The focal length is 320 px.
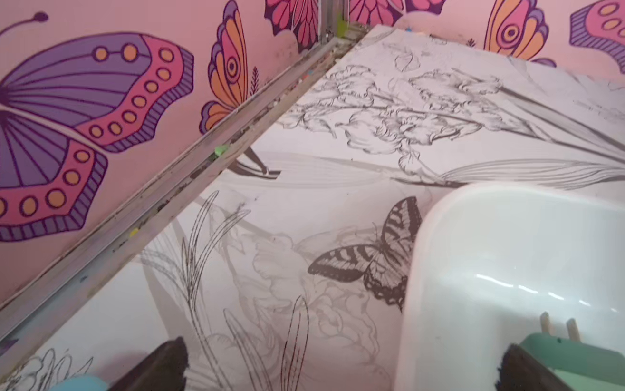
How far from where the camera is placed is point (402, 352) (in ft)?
0.341

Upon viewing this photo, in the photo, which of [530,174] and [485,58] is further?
[485,58]

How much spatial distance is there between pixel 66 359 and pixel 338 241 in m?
0.151

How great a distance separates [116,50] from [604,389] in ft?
1.120

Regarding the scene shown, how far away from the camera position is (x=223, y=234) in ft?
0.717

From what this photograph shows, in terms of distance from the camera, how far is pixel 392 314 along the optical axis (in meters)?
0.178

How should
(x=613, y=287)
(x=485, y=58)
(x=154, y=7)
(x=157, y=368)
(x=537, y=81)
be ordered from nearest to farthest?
(x=157, y=368), (x=613, y=287), (x=154, y=7), (x=537, y=81), (x=485, y=58)

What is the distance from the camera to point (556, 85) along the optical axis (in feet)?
1.022

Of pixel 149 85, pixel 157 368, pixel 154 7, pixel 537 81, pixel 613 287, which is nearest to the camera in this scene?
pixel 157 368

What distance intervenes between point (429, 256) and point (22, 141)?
0.257 m

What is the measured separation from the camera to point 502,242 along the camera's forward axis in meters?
0.167

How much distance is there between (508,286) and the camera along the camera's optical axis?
0.177 metres

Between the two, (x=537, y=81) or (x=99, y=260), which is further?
(x=537, y=81)

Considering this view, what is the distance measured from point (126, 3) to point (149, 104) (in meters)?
0.074

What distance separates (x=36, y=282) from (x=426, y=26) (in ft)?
1.594

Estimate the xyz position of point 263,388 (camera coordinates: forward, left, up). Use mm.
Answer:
(161, 23, -86)

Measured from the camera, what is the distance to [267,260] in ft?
0.669

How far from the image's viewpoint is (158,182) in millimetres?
304

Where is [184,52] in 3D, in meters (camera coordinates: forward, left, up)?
(0.300, 0.115, 0.123)

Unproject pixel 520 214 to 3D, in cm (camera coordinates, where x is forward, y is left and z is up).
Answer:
(15.4, -10.7, -0.9)

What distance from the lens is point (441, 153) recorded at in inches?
10.07

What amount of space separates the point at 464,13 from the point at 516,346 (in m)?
0.420
